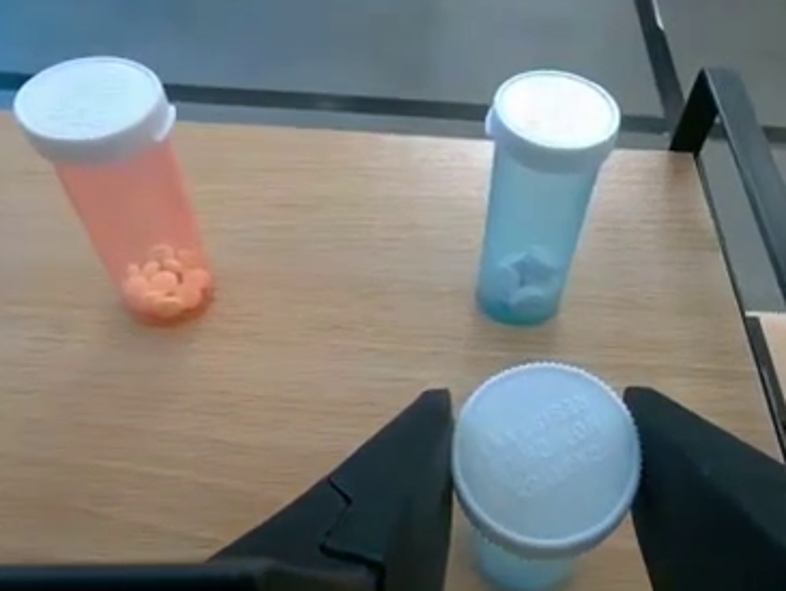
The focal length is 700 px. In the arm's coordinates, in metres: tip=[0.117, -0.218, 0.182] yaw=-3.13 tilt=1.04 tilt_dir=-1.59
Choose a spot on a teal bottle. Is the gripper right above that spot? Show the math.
Teal bottle: at (537, 488)
Spot straight below the gripper: (549, 415)
Gap right in the picture ~ -0.003 m
Gap up in the picture ~ -0.015 m
Picture right, in the arm's axes = (cos(yaw), sin(yaw)) = (cos(-3.13), sin(-3.13)) = (-1.000, -0.012)
Picture up, in the arm's axes = (-sin(yaw), cos(yaw)) = (0.012, -1.000)
Move = gap right * picture right + gap up * picture up = -0.003 * (-1.000, -0.012) + (-0.015) * (0.012, -1.000) = (0.003, 0.015) m
New position = tip + move = (0.117, -0.218) + (0.003, 0.015) = (0.120, -0.203) m
Distance to move = sqrt(0.003**2 + 0.015**2) = 0.015 m
Lined up (within 0.02 m)? 0.015 < 0.02, so yes
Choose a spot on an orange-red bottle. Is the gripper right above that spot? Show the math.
Orange-red bottle: at (127, 192)
Spot straight below the gripper: (549, 415)
Gap right in the picture ~ -0.082 m
Gap up in the picture ~ 0.051 m
Picture right, in the arm's axes = (cos(yaw), sin(yaw)) = (cos(-3.13), sin(-3.13)) = (-1.000, -0.012)
Picture up, in the arm's axes = (-sin(yaw), cos(yaw)) = (0.012, -1.000)
Move = gap right * picture right + gap up * picture up = -0.082 * (-1.000, -0.012) + 0.051 * (0.012, -1.000) = (0.083, -0.050) m
New position = tip + move = (0.117, -0.218) + (0.083, -0.050) = (0.200, -0.268) m
Distance to move = sqrt(0.083**2 + (-0.050)**2) = 0.097 m
Lined up (within 0.02 m)? 0.097 >= 0.02, so no
